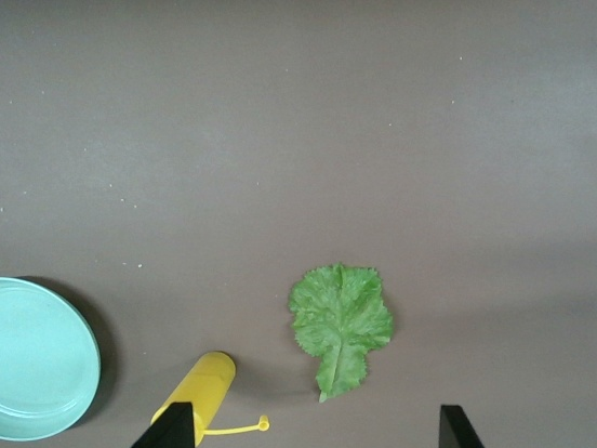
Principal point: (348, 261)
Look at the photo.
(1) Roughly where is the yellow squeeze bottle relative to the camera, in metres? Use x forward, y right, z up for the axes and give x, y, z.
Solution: [0.427, -0.146, -0.126]
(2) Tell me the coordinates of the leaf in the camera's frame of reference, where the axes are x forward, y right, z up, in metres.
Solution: [0.491, -0.008, -0.067]
